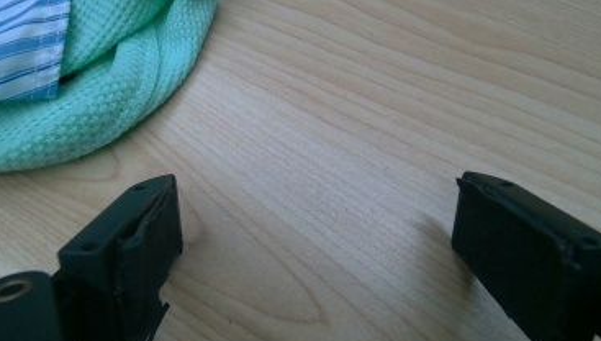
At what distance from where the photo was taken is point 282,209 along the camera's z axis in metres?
0.108

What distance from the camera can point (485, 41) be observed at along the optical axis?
14.5cm

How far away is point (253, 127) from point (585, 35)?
14.1cm

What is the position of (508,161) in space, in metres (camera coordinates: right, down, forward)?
(0.068, -0.003, 0.119)

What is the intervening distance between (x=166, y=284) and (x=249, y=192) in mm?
35

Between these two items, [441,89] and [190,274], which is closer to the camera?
[190,274]

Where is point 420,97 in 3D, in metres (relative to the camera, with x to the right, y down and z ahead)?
(0.043, -0.027, 0.131)

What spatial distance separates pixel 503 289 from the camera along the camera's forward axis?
0.243 ft

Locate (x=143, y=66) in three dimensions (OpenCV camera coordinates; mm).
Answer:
(-55, -36, 122)

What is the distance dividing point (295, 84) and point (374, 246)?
65 mm

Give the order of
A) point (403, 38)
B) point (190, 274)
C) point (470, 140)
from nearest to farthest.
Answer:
1. point (190, 274)
2. point (470, 140)
3. point (403, 38)

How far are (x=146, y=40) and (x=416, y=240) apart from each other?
0.116 meters

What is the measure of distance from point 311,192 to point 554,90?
0.100 m

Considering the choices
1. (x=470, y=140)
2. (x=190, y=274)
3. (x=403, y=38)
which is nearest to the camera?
(x=190, y=274)

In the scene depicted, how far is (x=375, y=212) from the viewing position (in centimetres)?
10.8

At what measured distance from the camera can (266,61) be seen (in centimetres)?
13.7

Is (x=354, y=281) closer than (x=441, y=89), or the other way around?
(x=354, y=281)

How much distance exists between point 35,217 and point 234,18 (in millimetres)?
104

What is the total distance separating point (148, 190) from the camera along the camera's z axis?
0.078 meters

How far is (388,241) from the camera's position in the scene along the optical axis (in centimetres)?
10.4

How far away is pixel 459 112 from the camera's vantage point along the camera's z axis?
0.128 m

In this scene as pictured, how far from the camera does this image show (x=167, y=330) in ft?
0.297

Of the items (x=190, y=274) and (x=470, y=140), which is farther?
(x=470, y=140)
